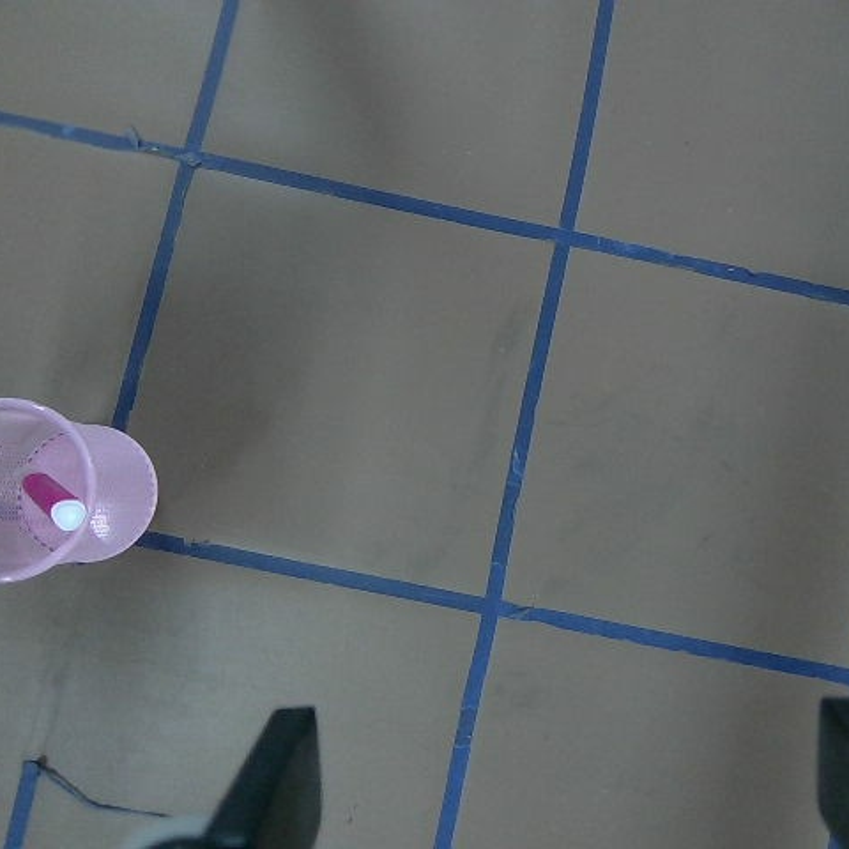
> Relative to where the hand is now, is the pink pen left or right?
left
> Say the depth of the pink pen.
approximately 15.3 in
